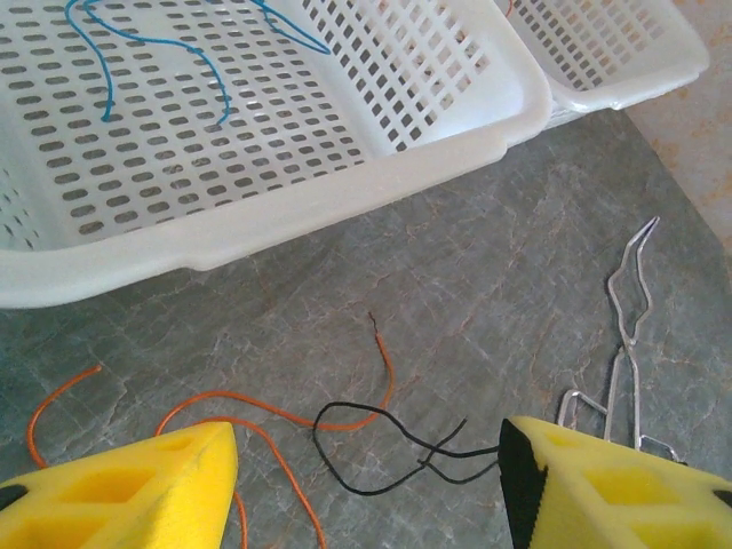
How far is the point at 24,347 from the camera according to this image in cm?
18.5

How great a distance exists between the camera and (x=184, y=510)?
0.232ft

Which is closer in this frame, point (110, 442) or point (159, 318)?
point (110, 442)

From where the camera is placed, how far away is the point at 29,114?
8.58 inches

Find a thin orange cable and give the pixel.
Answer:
[276,411]

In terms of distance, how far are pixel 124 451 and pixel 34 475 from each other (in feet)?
0.041

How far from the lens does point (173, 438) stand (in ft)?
0.269

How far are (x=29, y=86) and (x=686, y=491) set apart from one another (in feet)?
0.964

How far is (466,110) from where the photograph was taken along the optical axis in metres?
0.251

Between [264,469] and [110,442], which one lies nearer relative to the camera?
[110,442]

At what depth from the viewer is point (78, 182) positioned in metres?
0.215

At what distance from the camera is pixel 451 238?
31.1 cm

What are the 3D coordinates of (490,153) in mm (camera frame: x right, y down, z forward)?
(55, -51, 189)

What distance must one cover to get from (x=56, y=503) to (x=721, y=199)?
658mm

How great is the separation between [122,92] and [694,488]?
28.3 cm

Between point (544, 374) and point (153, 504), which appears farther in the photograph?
point (544, 374)

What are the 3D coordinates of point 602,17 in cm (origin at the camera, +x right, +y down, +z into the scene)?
(22.3, -23.8, 41.1)

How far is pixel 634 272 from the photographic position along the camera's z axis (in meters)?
0.386
